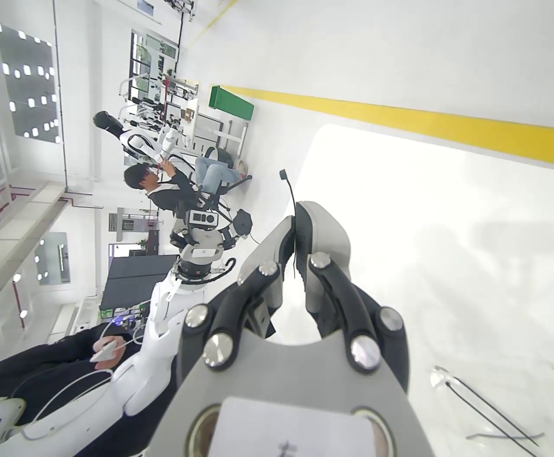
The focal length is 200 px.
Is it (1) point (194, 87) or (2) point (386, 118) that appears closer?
(2) point (386, 118)

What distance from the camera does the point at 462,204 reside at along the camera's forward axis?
26.4 cm

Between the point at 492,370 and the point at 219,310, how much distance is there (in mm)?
342

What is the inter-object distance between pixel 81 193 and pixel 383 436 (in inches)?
306.65

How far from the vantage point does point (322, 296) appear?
0.281 ft

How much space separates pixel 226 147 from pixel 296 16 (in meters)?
1.848

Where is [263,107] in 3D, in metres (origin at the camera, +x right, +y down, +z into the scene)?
(-0.345, -1.228, 2.215)

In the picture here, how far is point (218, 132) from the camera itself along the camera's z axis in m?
2.467

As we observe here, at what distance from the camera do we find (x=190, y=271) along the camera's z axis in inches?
14.36

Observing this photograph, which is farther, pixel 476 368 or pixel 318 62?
pixel 318 62

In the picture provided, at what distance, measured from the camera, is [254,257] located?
0.094 metres

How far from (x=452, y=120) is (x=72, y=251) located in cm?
810.8

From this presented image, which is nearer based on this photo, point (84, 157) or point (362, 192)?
point (362, 192)

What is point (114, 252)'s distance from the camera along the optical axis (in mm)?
5345

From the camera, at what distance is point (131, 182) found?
1.826 meters

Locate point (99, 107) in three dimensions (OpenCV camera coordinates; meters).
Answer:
(-5.069, -2.780, 5.035)

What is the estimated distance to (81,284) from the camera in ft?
17.340
